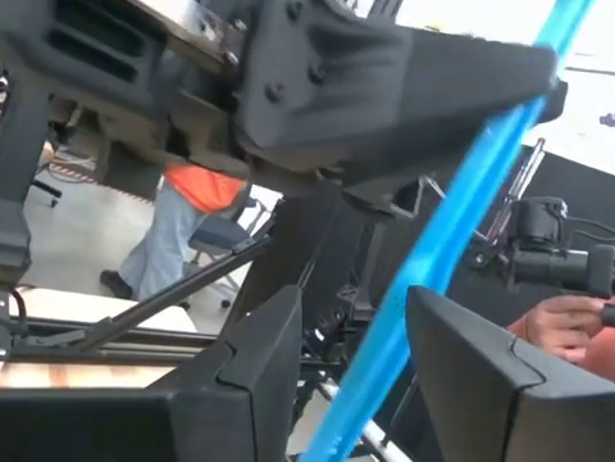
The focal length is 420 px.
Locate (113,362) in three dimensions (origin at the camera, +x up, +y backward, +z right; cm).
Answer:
(-18.2, -57.8, -26.9)

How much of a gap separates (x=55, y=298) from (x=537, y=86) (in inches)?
28.64

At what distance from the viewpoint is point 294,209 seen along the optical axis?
2.090 ft

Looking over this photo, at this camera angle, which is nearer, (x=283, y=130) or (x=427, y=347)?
(x=427, y=347)

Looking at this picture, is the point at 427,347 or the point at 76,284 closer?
the point at 427,347

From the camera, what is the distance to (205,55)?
130 mm

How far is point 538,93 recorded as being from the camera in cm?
10.6

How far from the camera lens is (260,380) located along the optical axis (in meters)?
0.062

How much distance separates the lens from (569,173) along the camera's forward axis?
68.59 inches

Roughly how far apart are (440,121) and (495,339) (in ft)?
0.222

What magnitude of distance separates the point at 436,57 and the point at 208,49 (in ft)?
0.223

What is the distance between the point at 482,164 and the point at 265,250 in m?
0.545

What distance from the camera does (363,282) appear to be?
0.848m

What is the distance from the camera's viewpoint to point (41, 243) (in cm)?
255.0

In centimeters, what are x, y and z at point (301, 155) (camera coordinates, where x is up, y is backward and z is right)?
(2.4, -13.2, -0.2)

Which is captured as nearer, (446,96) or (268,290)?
(446,96)

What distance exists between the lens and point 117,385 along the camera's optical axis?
54.3 centimetres
